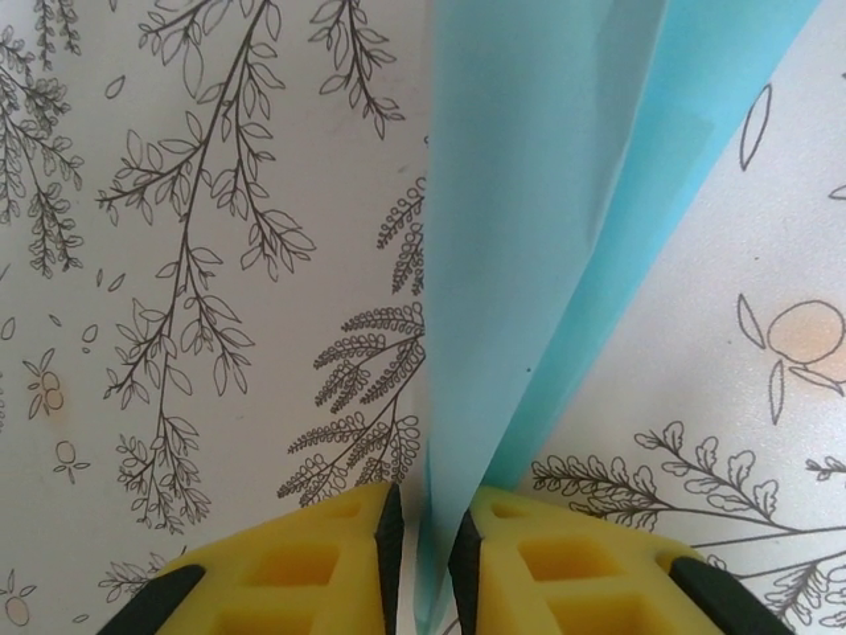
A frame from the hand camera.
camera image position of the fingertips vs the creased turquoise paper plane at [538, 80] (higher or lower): Lower.
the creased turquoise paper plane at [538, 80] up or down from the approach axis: Up.
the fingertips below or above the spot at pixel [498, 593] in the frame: Above.
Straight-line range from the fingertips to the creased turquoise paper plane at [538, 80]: 2.9 inches.
